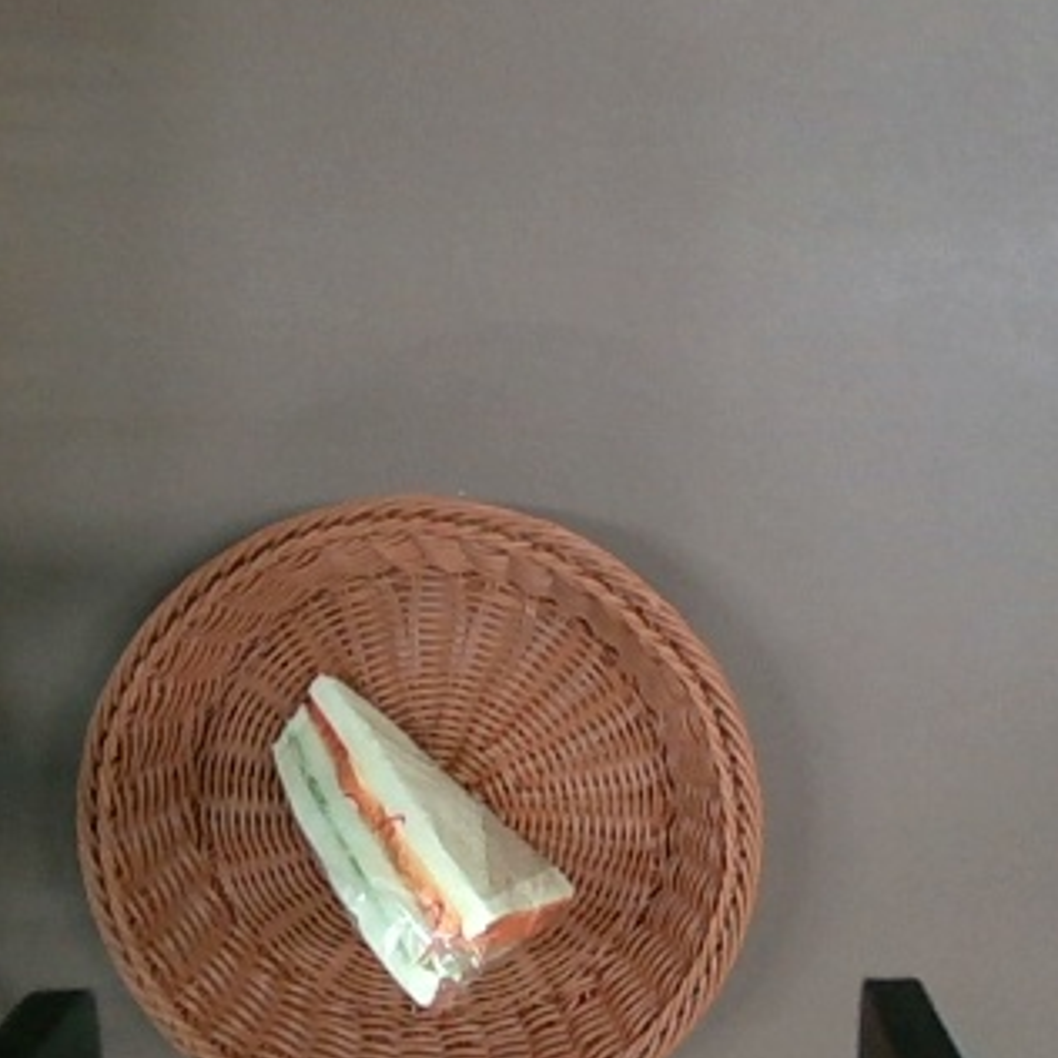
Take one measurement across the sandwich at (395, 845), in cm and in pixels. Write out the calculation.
Real span ~ 6.8 cm
Edge pixels: (345, 903), (453, 780)
Apparent span = sqrt((453 - 345)**2 + (903 - 780)**2) = 164 px
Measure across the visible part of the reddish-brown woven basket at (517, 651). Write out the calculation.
Real span ~ 29.0 cm
Edge pixels: (81, 784), (756, 859)
Apparent span = sqrt((756 - 81)**2 + (859 - 784)**2) = 679 px
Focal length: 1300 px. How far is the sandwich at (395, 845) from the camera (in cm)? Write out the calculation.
Depth = focal length * real span / apparent span = 1300 * 6.8 / 164 = 53.9 cm
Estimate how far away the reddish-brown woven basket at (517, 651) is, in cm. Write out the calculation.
Depth = focal length * real span / apparent span = 1300 * 29.0 / 679 = 55.5 cm
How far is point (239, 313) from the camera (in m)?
0.57
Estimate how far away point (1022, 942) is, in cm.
63.0
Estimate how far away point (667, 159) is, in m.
0.57
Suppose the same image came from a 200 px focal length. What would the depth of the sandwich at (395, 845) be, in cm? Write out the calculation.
Depth = focal length * real span / apparent span = 200 * 6.8 / 164 = 8.3 cm
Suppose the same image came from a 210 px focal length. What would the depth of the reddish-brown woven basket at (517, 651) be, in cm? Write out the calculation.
Depth = focal length * real span / apparent span = 210 * 29.0 / 679 = 9.0 cm
